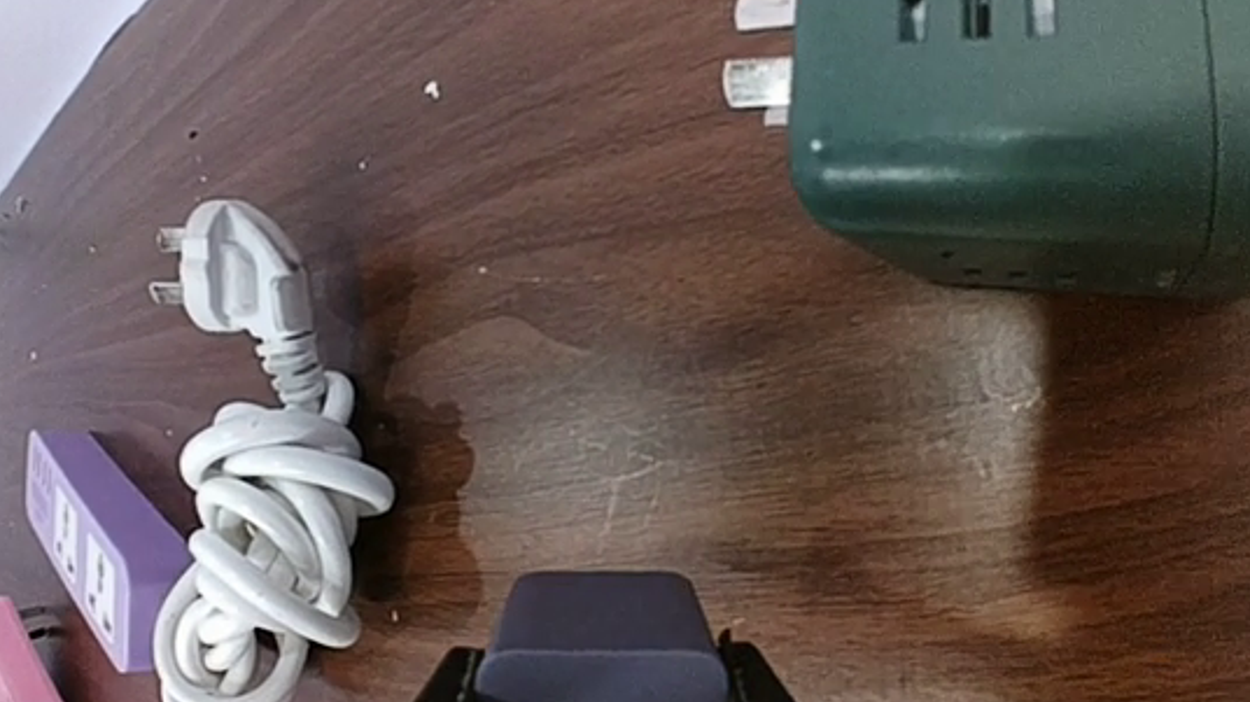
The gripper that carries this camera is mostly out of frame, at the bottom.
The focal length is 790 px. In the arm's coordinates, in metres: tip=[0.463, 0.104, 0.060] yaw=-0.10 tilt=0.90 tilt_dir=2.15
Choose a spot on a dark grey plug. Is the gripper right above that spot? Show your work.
Dark grey plug: at (602, 684)
Spot straight below the gripper: (597, 684)
Offset right in the image ~ 0.012 m
Offset up in the image ~ 0.005 m
Image right, in the arm's axes = (cos(yaw), sin(yaw)) = (cos(-0.10), sin(-0.10)) = (0.995, -0.100)
Image up, in the arm's axes = (-sin(yaw), cos(yaw)) = (0.100, 0.995)
Move = offset right * image right + offset up * image up = 0.012 * (0.995, -0.100) + 0.005 * (0.100, 0.995) = (0.012, 0.004) m
Goal = tip + move = (0.463, 0.104) + (0.012, 0.004) = (0.475, 0.108) m
Length of the move = sqrt(0.012**2 + 0.004**2) = 0.013 m
Lined up (within 0.02 m)? 0.013 < 0.02, so yes
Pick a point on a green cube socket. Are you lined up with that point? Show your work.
Green cube socket: at (1057, 68)
Spot straight below the gripper: (597, 684)
Offset right in the image ~ 0.062 m
Offset up in the image ~ 0.062 m
Image right, in the arm's axes = (cos(yaw), sin(yaw)) = (cos(-0.10), sin(-0.10)) = (0.995, -0.100)
Image up, in the arm's axes = (-sin(yaw), cos(yaw)) = (0.100, 0.995)
Move = offset right * image right + offset up * image up = 0.062 * (0.995, -0.100) + 0.062 * (0.100, 0.995) = (0.068, 0.055) m
Goal = tip + move = (0.463, 0.104) + (0.068, 0.055) = (0.531, 0.159) m
Length of the move = sqrt(0.068**2 + 0.055**2) = 0.087 m
Lined up (within 0.02 m)? 0.087 >= 0.02, so no
